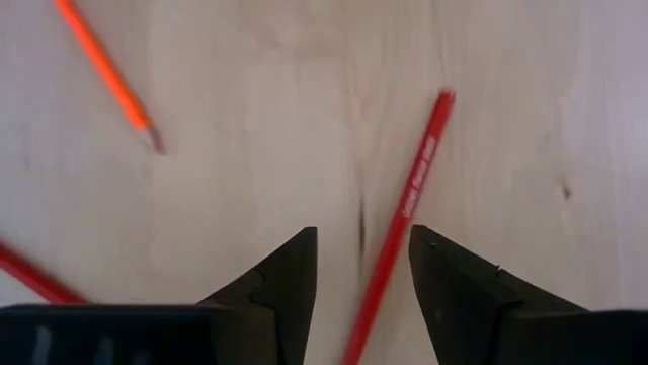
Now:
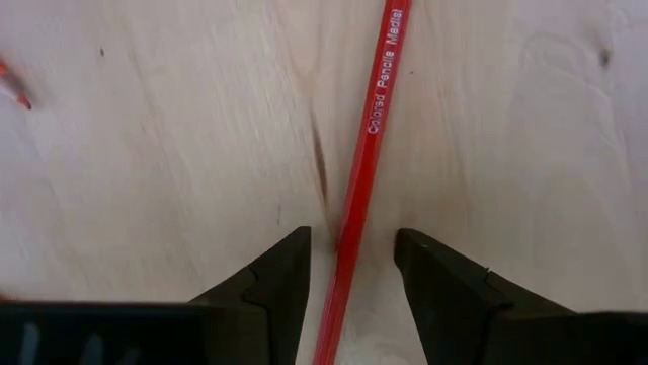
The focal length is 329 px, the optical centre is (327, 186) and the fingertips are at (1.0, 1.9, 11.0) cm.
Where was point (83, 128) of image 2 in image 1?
[191, 172]
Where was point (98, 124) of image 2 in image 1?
[204, 172]
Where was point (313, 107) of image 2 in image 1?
[363, 190]
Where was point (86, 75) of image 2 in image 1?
[205, 139]
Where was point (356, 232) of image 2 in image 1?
[381, 281]
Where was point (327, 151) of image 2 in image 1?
[368, 225]
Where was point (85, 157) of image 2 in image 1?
[186, 192]
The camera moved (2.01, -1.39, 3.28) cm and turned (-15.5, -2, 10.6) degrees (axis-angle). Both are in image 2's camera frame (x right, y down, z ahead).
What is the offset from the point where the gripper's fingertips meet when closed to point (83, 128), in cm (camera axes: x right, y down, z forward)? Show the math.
In image 1: (191, 172)
Lens distortion: small
Corrected for the turn = (191, 172) rotated by (15.5, 2, -10.6) degrees = (191, 106)
Disparity in x = 191 - 83 = 108 px
Pixels from centre = 191 - 327 = -136 px
Depth = (focal length * move right - pixels from centre * move ahead) / disparity = (329 * 2.01 - (-136) * 3.28) / 108 = (661.29 - (-446.08)) / 108 = 1107.37 / 108 = 10.3 cm
Right of the camera = (x - centre x) * depth / focal length = (83 - 327) * 10.3 / 329 = -7.6 cm
Down from the camera = (y - centre y) * depth / focal length = (128 - 186) * 10.3 / 329 = -1.8 cm
From the fingertips = (right, down, depth) - fingertips = (-7.6, -1.8, 10.3) - (1.0, 1.9, 11.0) = (-8.6, -3.7, -0.7) cm
Is that point where the fingertips would close? no
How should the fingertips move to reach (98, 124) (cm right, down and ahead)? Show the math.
In image 1: (204, 172)
Lens distortion: small
Corrected for the turn = (204, 172) rotated by (15.5, 2, -10.6) degrees = (203, 104)
Disparity in x = 203 - 98 = 105 px
Pixels from centre = 203 - 327 = -124 px
Depth = (focal length * move right - pixels from centre * move ahead) / disparity = (329 * 2.01 - (-124) * 3.28) / 105 = (661.29 - (-406.72)) / 105 = 1068.01 / 105 = 10.2 cm
Right of the camera = (x - centre x) * depth / focal length = (98 - 327) * 10.2 / 329 = -7.1 cm
Down from the camera = (y - centre y) * depth / focal length = (124 - 186) * 10.2 / 329 = -1.9 cm
From the fingertips = (right, down, depth) - fingertips = (-7.1, -1.9, 10.2) - (1.0, 1.9, 11.0) = (-8.1, -3.8, -0.8) cm
Is that point where the fingertips would close? no
